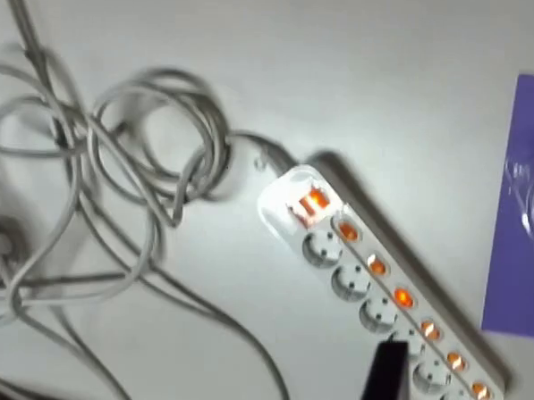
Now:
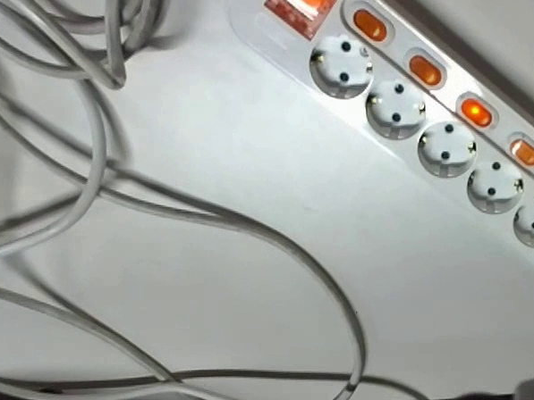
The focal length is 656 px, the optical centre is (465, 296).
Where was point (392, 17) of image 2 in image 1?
[363, 229]
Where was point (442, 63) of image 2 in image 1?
[388, 263]
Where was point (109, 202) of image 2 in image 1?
[140, 287]
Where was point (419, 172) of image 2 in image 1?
[358, 323]
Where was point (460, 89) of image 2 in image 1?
[396, 281]
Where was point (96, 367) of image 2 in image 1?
[85, 394]
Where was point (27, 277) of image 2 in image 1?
[61, 321]
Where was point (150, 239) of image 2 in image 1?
[159, 316]
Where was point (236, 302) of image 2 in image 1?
[205, 374]
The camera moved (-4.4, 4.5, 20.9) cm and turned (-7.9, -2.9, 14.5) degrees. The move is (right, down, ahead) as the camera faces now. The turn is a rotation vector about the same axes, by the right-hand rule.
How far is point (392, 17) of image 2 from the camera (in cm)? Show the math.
Match in image 1: (363, 229)
Lens distortion: small
Corrected for the turn = (363, 229) rotated by (7.9, 2.9, -14.5) degrees = (370, 162)
Disparity in y = 162 - 17 = 145 px
Pixels from centre = 162 - 296 = -134 px
Depth = (focal length * move down - pixels from centre * move ahead) / disparity = (656 * 4.5 - (-134) * 20.9) / 145 = (2952 - (-2800.6)) / 145 = 5752.6 / 145 = 39.7 cm
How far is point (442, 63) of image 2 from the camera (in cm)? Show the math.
Match in image 1: (388, 263)
Lens distortion: small
Corrected for the turn = (388, 263) rotated by (7.9, 2.9, -14.5) degrees = (403, 189)
Disparity in y = 189 - 63 = 126 px
Pixels from centre = 189 - 296 = -107 px
Depth = (focal length * move down - pixels from centre * move ahead) / disparity = (656 * 4.5 - (-107) * 20.9) / 126 = (2952 - (-2236.3)) / 126 = 5188.3 / 126 = 41.2 cm
